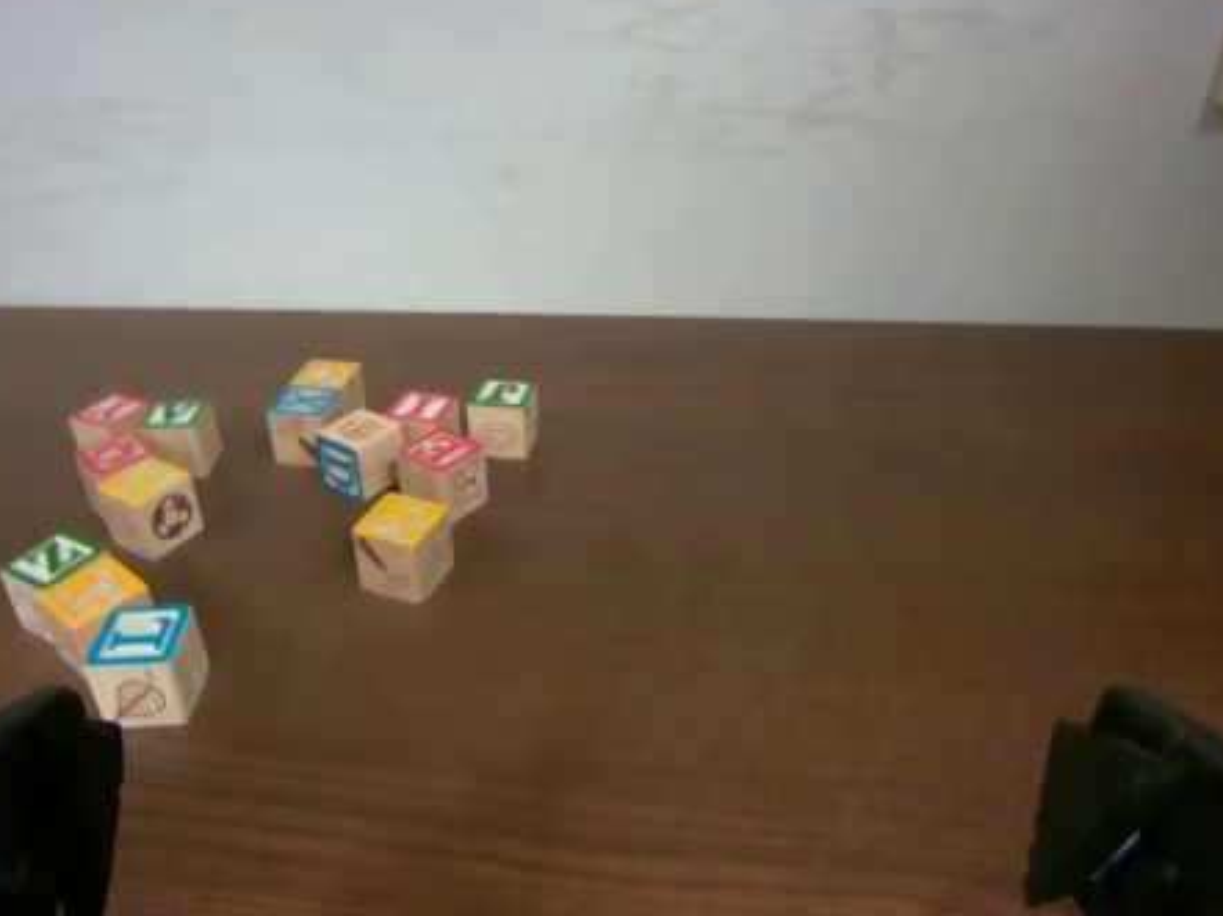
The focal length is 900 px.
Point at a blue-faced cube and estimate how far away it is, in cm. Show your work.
Pixel: (145, 668)
Edge pixels: (84, 665), (208, 665)
Size in the image = 208 - 84 = 124 px
Real size ≈ 4.2 cm
Distance from the camera = focal length × real size / size in the image = 900 × 4.2 / 124 = 30.5 cm
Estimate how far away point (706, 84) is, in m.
0.55
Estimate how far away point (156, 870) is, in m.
0.27
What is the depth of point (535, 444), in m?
0.48
